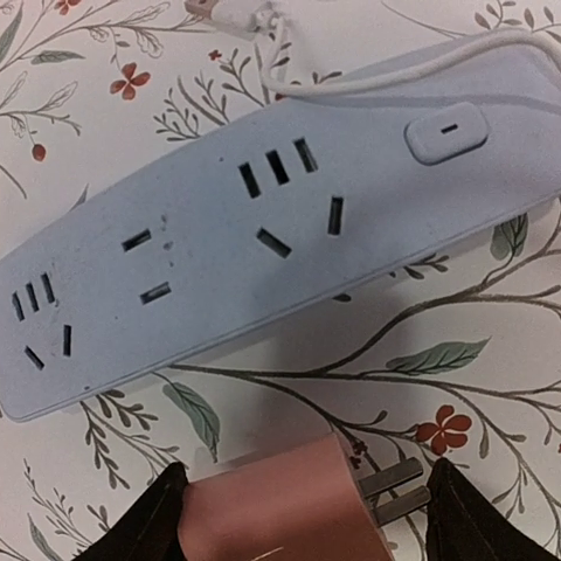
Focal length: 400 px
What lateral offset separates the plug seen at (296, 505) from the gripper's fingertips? 0.3 cm to the left.
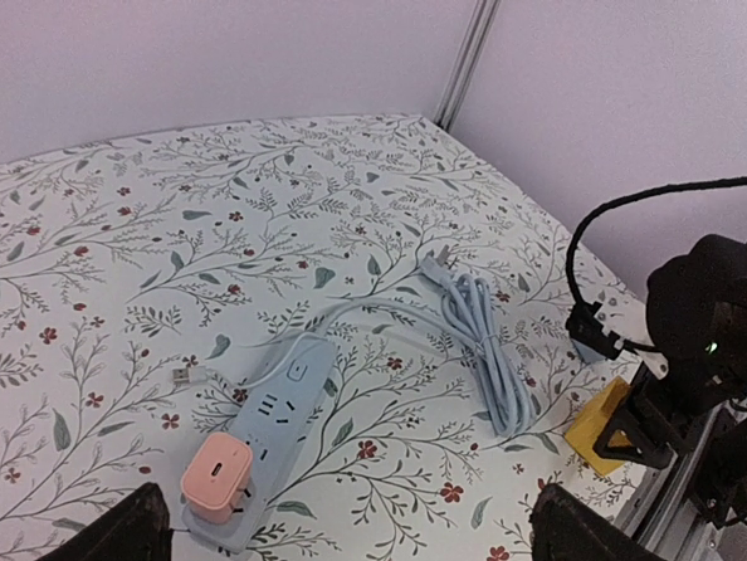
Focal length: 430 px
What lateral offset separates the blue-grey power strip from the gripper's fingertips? 5.2 cm to the left.
